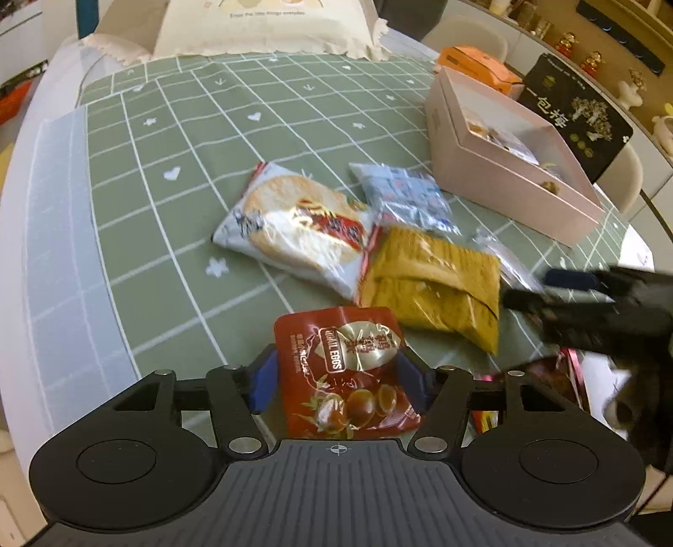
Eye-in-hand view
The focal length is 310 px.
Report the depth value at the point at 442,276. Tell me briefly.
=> Maybe 18.8 cm.
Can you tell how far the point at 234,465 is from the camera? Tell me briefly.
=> 5.3 cm or so.
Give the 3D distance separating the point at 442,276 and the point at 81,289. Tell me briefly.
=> Around 23.0 cm.
